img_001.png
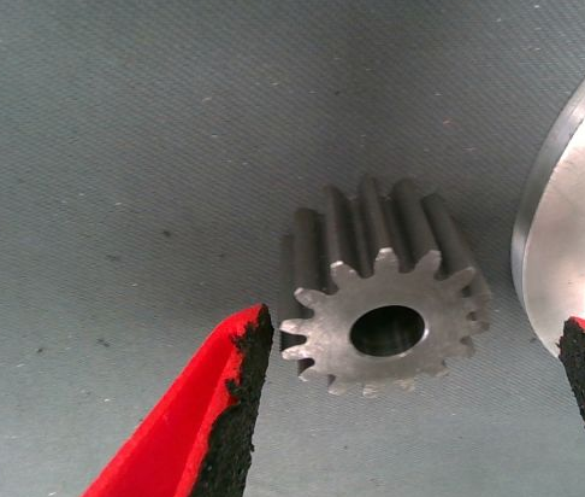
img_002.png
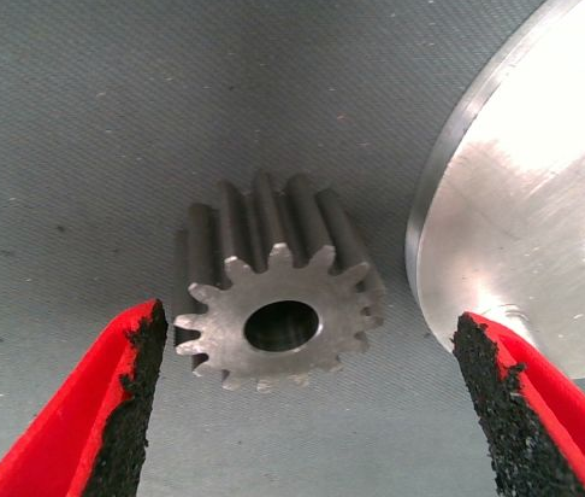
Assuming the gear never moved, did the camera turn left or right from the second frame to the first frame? left
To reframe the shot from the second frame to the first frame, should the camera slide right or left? left
